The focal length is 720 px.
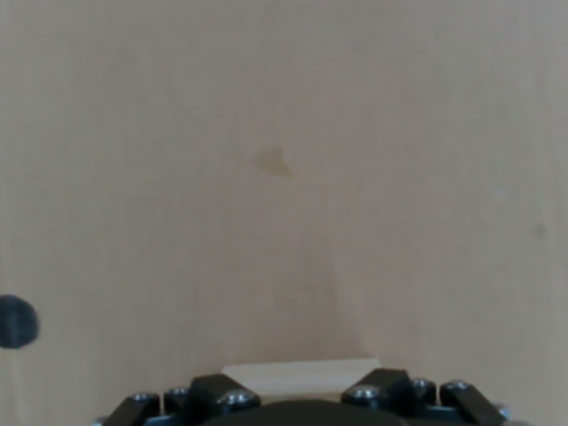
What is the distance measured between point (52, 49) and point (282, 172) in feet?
0.36

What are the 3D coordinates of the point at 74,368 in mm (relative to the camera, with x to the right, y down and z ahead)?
(-84, 63, 297)

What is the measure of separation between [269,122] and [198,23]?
0.168 ft

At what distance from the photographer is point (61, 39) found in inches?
11.97

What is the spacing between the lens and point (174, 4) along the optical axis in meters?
0.30

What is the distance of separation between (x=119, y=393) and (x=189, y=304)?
0.04 m

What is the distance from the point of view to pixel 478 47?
0.30m

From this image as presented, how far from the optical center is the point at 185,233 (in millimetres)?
297

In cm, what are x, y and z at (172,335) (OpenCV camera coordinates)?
(-4.5, 4.9, 29.6)

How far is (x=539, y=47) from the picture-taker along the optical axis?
29.5 cm

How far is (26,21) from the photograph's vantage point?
1.001ft

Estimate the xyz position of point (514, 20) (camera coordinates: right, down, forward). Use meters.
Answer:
(0.095, -0.080, 0.296)

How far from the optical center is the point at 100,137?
301 mm

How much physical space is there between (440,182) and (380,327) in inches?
2.50

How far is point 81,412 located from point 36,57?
5.76 inches

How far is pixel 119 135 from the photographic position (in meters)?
0.30

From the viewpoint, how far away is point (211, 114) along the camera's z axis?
299mm
